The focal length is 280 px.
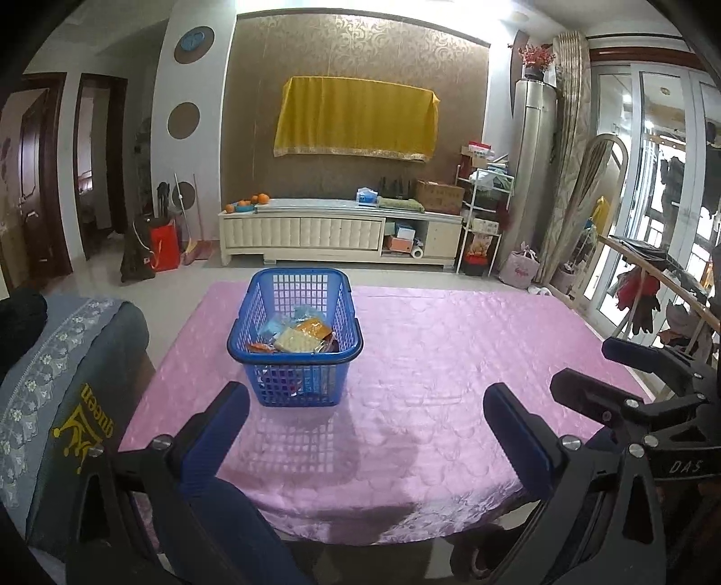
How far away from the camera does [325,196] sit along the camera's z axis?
2.01m

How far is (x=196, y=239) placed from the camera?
76.20 inches

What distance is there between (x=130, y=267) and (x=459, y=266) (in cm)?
244.6

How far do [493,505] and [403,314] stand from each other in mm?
475

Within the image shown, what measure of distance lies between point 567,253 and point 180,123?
3.46 m

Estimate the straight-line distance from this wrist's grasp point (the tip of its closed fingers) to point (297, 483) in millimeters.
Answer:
266

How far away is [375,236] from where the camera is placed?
186.5 cm

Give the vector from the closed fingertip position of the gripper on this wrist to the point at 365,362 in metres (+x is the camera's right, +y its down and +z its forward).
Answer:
(0.002, 0.079, 0.379)

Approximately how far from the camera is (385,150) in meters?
1.80

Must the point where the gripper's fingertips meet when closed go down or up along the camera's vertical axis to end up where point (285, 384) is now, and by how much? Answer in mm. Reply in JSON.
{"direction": "down", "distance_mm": 79}

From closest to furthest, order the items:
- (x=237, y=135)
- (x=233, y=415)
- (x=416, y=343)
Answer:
(x=233, y=415), (x=416, y=343), (x=237, y=135)

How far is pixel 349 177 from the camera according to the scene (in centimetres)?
195.0

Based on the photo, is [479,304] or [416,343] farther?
[479,304]

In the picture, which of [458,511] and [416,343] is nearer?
[458,511]

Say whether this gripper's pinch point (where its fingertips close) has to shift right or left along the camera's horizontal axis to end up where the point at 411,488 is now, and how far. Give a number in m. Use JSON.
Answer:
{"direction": "right", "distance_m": 0.062}

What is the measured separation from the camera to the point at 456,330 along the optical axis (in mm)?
631

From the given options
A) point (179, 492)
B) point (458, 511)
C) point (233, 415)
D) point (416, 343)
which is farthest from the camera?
point (416, 343)

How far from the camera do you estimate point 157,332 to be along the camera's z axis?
3.687 ft

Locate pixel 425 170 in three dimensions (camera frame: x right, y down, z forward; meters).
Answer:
(0.485, -1.036, 1.972)

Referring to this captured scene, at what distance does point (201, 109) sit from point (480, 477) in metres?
2.47

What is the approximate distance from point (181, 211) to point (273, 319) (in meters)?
1.89

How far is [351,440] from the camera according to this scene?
1.179 feet

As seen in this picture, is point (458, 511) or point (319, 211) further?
point (319, 211)

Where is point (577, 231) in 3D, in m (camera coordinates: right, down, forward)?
(1.914, -0.634, 1.882)

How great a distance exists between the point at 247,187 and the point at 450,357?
1993 millimetres

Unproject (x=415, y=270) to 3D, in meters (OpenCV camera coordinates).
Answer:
(0.373, -0.225, 1.989)

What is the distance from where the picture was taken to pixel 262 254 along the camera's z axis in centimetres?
198.0
